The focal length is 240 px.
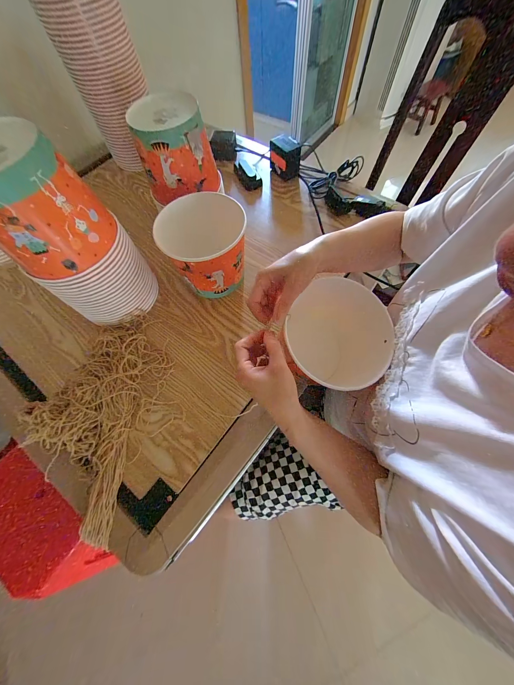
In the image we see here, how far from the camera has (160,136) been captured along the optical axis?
404mm

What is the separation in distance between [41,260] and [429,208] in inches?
21.28

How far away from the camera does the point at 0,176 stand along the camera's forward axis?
0.842ft

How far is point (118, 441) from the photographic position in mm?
391

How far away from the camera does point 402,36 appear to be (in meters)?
1.683

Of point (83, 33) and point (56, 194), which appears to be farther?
point (83, 33)

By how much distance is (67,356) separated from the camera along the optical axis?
47.0cm

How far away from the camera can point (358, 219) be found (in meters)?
0.578

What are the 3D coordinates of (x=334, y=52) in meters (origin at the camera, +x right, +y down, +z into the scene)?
(0.507, -1.888, 1.551)

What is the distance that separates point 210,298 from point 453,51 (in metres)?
0.988

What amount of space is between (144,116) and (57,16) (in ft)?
1.194

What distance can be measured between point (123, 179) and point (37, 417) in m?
0.662

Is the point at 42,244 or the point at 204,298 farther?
the point at 204,298

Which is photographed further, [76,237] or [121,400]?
[121,400]

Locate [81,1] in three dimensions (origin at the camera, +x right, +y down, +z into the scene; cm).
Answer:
(-35.4, -68.6, 47.9)

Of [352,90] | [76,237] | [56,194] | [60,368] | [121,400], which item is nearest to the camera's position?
[56,194]

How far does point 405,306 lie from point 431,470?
214 millimetres

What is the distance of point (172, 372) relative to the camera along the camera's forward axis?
0.445 meters

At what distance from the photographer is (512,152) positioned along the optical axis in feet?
0.754

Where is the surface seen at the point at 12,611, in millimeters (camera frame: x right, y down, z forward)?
(-550, 606, 536)

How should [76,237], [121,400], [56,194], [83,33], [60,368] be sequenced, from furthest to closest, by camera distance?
[83,33] > [60,368] > [121,400] > [76,237] > [56,194]

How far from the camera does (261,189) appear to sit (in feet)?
2.103

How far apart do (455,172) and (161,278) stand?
1129 millimetres
